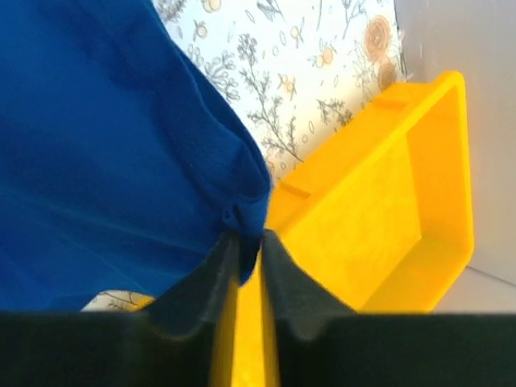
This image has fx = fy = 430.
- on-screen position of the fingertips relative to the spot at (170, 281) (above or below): Above.
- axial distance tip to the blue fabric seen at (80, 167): 5.3 centimetres.
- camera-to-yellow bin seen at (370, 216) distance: 44.8 centimetres.
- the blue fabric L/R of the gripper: Left.
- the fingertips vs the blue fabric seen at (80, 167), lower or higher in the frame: Lower.
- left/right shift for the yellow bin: Right by 12.3 centimetres.
